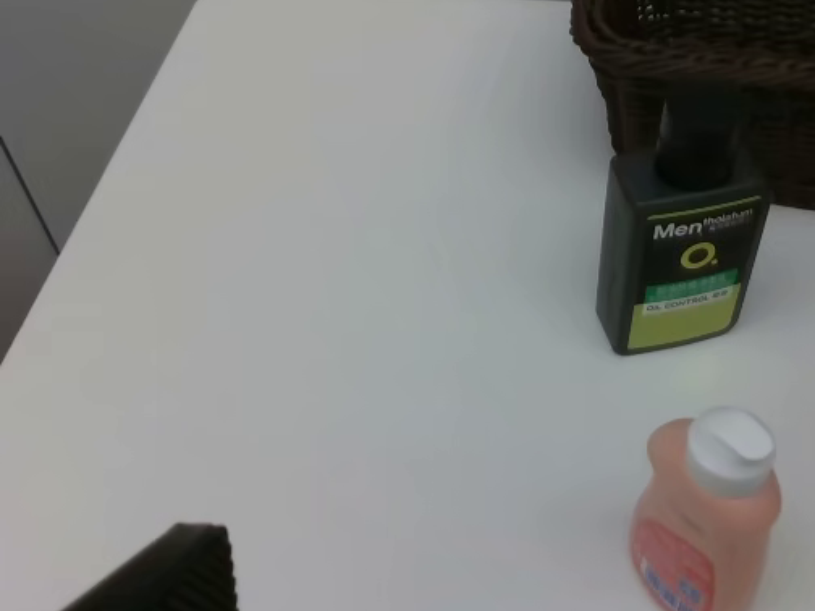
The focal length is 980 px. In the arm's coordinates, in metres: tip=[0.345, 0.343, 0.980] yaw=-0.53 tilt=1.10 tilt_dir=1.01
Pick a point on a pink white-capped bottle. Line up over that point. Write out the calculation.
Pink white-capped bottle: pixel (704, 532)
Where the gripper would land: below the image
Offset right in the image ≈ 0.081 m
Offset up in the image ≈ 0.124 m
Image right, in the arm's axes = (cos(yaw), sin(yaw)) = (cos(-0.53), sin(-0.53)) = (0.863, -0.506)
Image up, in the arm's axes = (-sin(yaw), cos(yaw)) = (0.506, 0.863)
Move = offset right · image right + offset up · image up = 0.081 · (0.863, -0.506) + 0.124 · (0.506, 0.863) = (0.133, 0.066) m
Target = tip + move = (0.345, 0.343) + (0.133, 0.066) = (0.478, 0.409) m
Distance to move = √(0.133² + 0.066²) = 0.148 m
Already lined up (within 0.02 m)? 0.148 ≥ 0.02, so no
